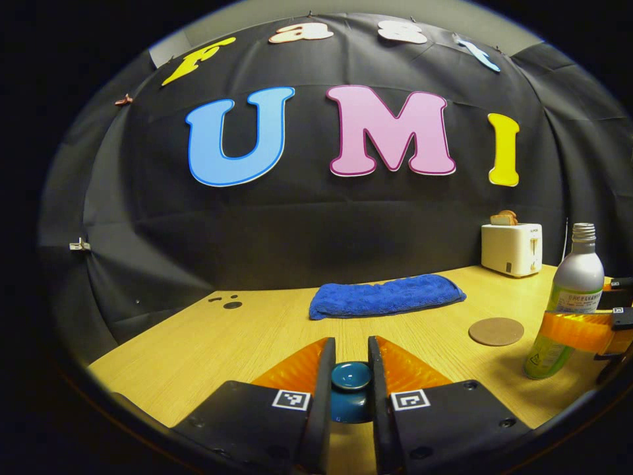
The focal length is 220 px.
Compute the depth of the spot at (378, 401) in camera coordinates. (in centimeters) 6.0 centimeters
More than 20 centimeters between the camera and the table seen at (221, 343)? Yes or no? Yes
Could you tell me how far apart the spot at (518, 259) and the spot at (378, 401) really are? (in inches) 24.7 inches
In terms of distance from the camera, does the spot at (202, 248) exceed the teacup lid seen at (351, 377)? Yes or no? Yes
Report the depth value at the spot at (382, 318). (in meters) 0.386 meters
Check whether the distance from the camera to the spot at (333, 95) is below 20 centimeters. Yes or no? No
